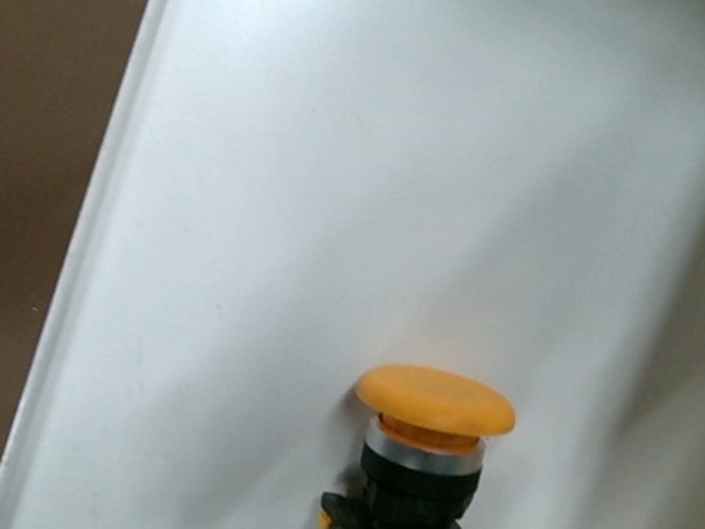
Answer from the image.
By my estimate, the spot at (x=487, y=459) is 0.277m from the camera.
The range from the camera to the spot at (x=290, y=137) is 0.270m.
Along the camera's viewing axis, the spot at (x=206, y=294) is 0.273m out.
The Euclidean distance from the spot at (x=220, y=452) to the spot at (x=375, y=115) measures 0.149m.
From the viewpoint of this photo, the spot at (x=220, y=452) is 0.276m away.
